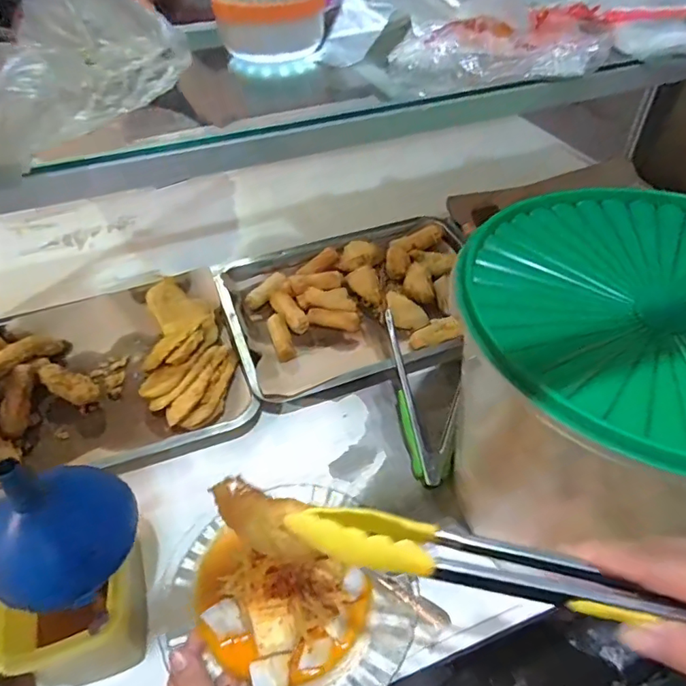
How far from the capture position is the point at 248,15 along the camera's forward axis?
1.499 feet

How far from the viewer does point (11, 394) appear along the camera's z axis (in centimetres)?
61.6

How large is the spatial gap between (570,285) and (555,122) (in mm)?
913

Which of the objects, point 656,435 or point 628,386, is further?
point 628,386

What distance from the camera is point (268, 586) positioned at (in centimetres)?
41.1

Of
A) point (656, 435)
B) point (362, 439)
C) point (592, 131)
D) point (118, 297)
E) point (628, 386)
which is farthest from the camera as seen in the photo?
point (592, 131)

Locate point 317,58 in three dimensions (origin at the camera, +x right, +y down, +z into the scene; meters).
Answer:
(-0.023, -0.260, 0.466)

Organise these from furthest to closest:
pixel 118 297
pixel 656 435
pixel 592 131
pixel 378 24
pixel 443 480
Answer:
1. pixel 592 131
2. pixel 118 297
3. pixel 443 480
4. pixel 378 24
5. pixel 656 435

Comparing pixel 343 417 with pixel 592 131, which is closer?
pixel 343 417

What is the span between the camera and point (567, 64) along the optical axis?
0.402 meters

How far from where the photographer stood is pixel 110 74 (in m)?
0.368

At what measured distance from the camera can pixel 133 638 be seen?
0.449 metres

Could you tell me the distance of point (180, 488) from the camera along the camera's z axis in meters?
0.559

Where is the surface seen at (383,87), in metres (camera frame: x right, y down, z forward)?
(0.033, -0.211, 0.420)

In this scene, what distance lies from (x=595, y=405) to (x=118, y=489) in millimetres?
361

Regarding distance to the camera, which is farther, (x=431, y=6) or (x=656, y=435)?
(x=431, y=6)

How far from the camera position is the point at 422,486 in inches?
21.56

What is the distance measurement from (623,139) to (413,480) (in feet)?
2.648

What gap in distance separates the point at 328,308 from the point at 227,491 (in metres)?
0.462

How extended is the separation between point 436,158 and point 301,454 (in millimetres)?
731

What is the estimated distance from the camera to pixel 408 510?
0.536m

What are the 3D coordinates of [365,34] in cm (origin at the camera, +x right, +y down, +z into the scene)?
(2.1, -28.3, 46.7)

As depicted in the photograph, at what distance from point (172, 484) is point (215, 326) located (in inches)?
9.32
